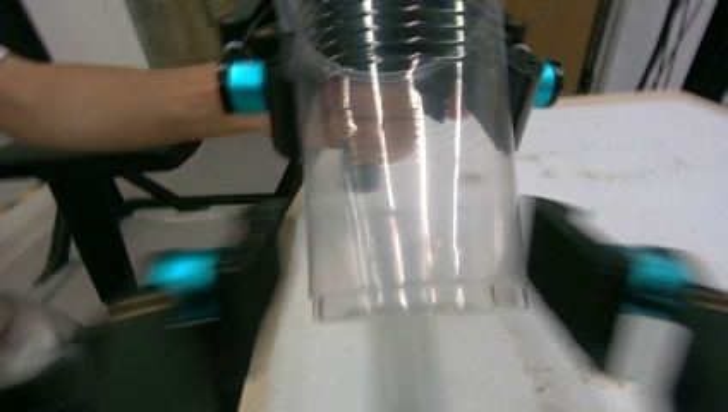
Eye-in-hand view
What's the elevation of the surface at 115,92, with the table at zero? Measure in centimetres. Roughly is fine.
11 centimeters
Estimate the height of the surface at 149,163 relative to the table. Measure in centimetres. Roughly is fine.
3 centimeters
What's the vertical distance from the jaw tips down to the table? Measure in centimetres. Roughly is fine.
12 centimeters
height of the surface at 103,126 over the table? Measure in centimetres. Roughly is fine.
9 centimeters
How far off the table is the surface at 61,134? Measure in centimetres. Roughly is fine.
8 centimeters
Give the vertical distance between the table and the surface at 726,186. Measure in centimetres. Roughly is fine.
0 centimeters
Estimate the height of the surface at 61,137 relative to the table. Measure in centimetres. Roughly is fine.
8 centimeters
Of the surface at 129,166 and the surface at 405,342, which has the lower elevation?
the surface at 405,342
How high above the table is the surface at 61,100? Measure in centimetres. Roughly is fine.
11 centimeters
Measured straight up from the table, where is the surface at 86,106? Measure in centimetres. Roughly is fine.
10 centimeters
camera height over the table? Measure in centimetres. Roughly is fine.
19 centimeters
